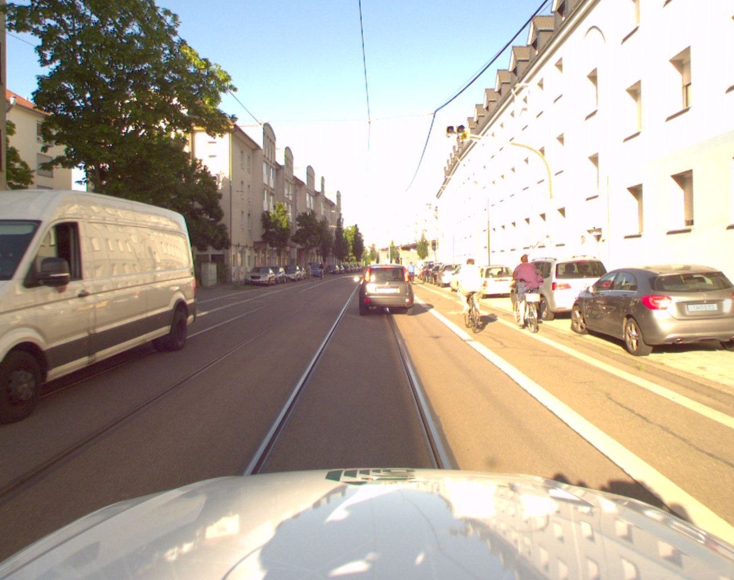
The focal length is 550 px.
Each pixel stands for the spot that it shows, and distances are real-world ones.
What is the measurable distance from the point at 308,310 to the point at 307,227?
164 ft

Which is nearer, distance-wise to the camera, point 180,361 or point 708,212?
point 180,361

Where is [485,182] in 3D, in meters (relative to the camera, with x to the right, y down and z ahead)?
(8.45, -7.74, 39.32)

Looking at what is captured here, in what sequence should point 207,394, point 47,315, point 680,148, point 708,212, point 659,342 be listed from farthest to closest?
point 680,148 > point 708,212 > point 659,342 > point 207,394 > point 47,315

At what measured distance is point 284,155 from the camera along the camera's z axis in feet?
208

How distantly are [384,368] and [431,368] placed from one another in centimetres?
69

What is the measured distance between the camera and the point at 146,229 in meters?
8.82

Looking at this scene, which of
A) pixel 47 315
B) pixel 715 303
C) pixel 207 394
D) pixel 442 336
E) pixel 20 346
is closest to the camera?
pixel 20 346

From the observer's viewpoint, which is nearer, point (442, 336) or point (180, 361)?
point (180, 361)

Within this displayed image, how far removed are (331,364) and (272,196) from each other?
5201 cm

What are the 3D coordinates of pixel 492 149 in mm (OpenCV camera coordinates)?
(8281, -9283, 36017)

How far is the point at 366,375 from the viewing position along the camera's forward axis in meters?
7.51

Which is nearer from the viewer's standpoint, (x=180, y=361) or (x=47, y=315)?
(x=47, y=315)

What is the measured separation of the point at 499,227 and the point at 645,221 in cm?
1837

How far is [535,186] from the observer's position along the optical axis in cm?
2658

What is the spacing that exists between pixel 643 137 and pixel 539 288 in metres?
6.96

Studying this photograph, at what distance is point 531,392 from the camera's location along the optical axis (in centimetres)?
659

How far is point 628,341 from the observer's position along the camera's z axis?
9.42 metres

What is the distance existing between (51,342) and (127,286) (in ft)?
5.78

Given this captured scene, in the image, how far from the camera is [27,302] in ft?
18.6

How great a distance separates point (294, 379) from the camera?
7438mm

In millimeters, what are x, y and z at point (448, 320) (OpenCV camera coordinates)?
(2151, 787, 14856)

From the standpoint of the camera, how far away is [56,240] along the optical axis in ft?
20.6
